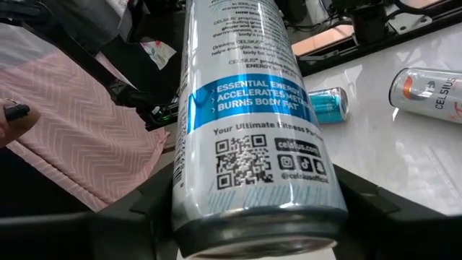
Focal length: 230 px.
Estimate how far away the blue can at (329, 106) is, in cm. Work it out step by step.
True size: about 5.3 cm
Edge pixels: (326, 89), (332, 123)
Size in the image = sqrt((332 - 326)^2 + (123 - 89)^2) = 35 px
Depth = focal length * true size / size in the image = 230 * 5.3 / 35 = 34.8 cm
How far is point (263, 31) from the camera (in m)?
0.10
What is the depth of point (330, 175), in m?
0.07
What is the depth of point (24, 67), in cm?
149.3
